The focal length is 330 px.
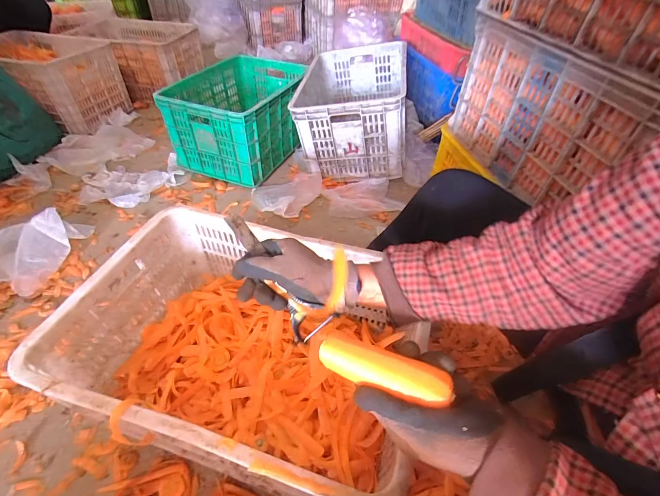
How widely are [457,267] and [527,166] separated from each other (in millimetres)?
433

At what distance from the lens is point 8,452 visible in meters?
0.585

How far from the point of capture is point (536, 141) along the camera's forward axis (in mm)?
611

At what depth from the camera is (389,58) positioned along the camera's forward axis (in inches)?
49.88

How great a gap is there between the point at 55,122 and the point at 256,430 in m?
1.428

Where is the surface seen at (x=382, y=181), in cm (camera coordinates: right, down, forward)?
(16.7, -21.0, 104.1)

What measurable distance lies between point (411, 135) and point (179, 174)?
2.771ft

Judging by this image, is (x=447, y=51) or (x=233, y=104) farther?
(x=233, y=104)

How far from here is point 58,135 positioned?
1254 mm

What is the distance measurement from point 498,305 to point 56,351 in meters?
0.593

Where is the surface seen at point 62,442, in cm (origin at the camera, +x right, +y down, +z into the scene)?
(-48.8, 35.5, 59.7)

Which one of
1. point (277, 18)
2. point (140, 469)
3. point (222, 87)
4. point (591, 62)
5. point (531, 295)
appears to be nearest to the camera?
point (531, 295)

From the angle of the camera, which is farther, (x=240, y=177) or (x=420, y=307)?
(x=240, y=177)

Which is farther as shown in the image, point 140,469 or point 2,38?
point 2,38

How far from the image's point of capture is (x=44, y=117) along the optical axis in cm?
122.4

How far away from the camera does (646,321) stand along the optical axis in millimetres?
250

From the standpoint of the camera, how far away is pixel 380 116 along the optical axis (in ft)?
3.096

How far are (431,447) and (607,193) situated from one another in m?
0.241

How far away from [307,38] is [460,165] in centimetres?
167.3

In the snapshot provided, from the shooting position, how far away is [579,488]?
0.765 feet

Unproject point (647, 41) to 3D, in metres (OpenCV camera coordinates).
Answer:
(0.410, -0.266, 0.423)

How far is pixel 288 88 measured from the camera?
1.111 meters

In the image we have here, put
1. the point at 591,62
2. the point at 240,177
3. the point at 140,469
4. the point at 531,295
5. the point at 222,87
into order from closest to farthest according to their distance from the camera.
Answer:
the point at 531,295, the point at 591,62, the point at 140,469, the point at 240,177, the point at 222,87
